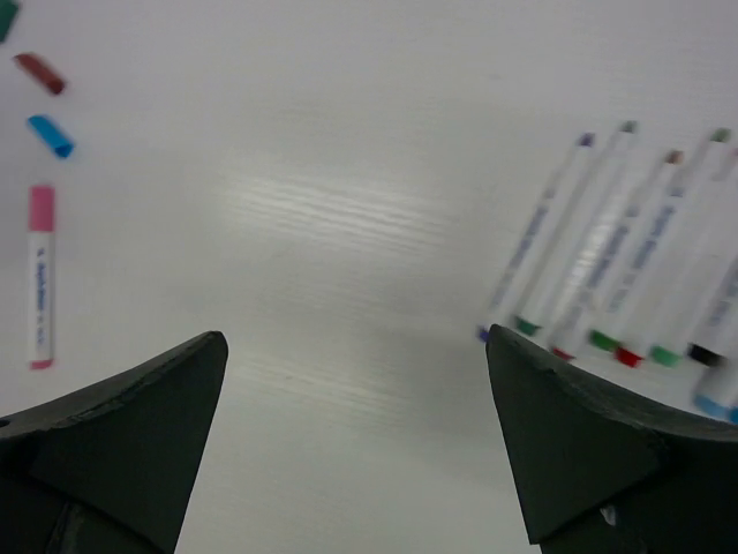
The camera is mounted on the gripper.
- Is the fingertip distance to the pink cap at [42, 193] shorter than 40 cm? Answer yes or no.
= Yes
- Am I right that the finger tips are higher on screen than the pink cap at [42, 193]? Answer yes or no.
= No
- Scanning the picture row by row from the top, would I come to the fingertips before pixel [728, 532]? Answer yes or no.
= Yes
